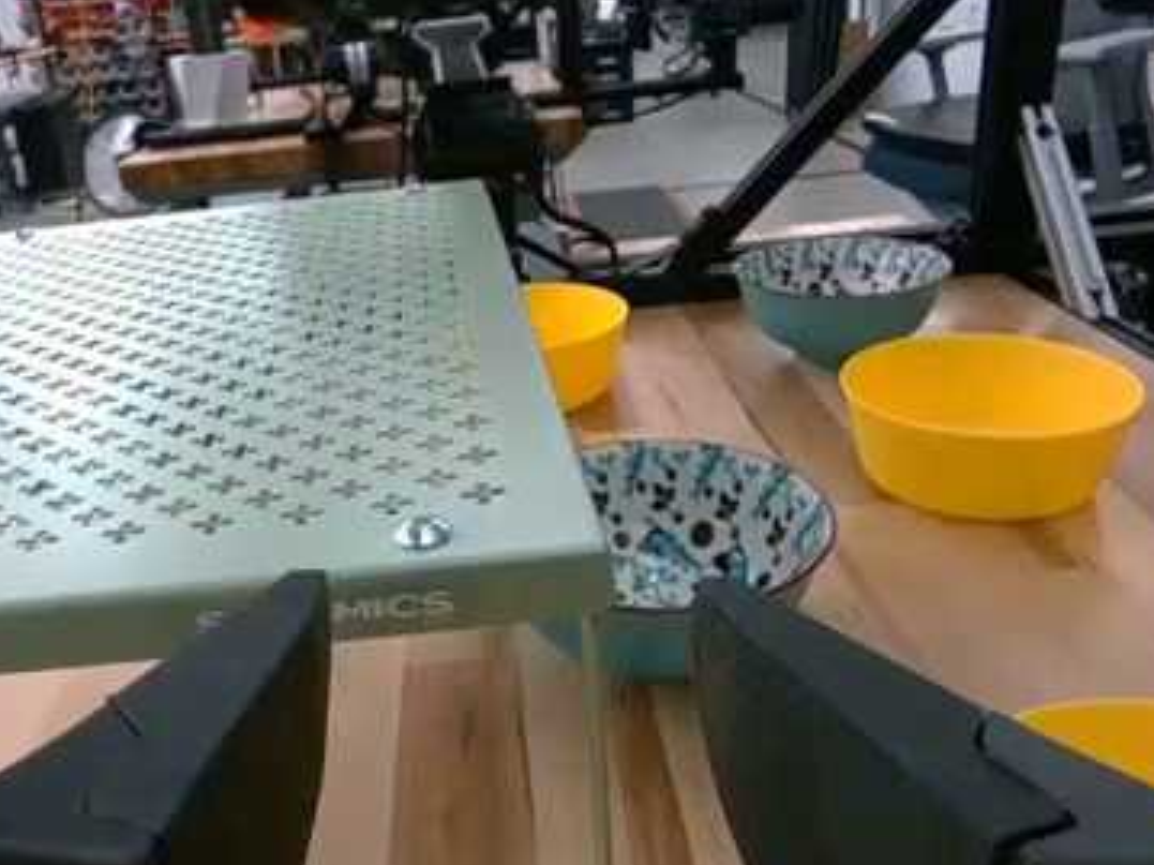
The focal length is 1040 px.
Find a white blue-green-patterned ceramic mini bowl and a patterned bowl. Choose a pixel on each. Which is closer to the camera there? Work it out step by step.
White blue-green-patterned ceramic mini bowl: pixel (708, 509), depth ≈ 41.4 cm
Patterned bowl: pixel (847, 310), depth ≈ 60.2 cm
Compare the depths: 41.4 < 60.2
Closer: white blue-green-patterned ceramic mini bowl
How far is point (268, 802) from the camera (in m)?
0.078
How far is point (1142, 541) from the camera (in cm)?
41.3
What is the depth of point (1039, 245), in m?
0.755
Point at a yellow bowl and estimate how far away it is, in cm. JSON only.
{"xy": [994, 451], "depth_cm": 42.2}
